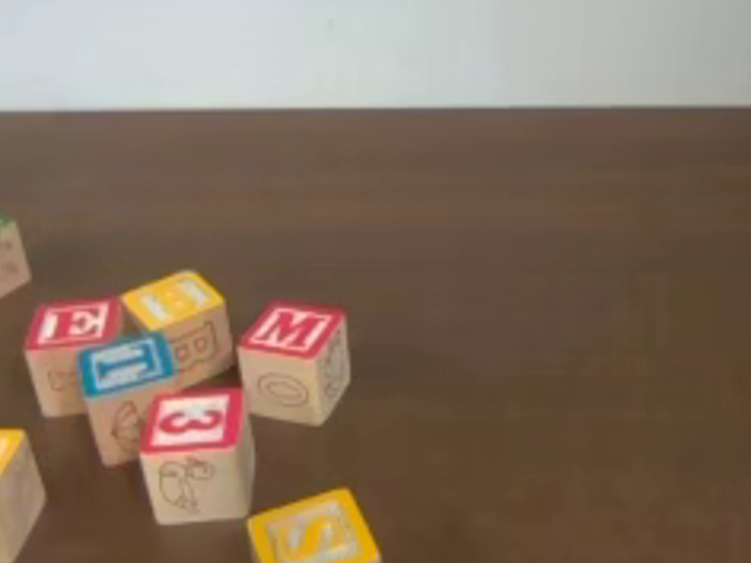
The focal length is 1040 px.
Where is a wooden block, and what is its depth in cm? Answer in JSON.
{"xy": [294, 361], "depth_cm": 36.6}
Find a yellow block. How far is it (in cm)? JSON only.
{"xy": [313, 542], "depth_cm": 28.6}
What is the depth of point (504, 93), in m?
0.631
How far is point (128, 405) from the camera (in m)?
0.353
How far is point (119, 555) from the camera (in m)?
0.323
